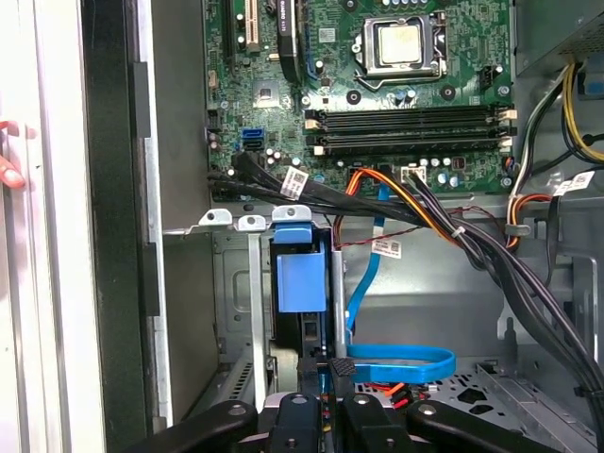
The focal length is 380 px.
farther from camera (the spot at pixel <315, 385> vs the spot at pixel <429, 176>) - the spot at pixel <429, 176>
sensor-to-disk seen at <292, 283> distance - 168 mm
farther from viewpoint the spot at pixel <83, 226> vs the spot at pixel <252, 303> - the spot at pixel <83, 226>
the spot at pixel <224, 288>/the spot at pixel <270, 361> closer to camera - the spot at pixel <270, 361>
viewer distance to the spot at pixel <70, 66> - 336 mm
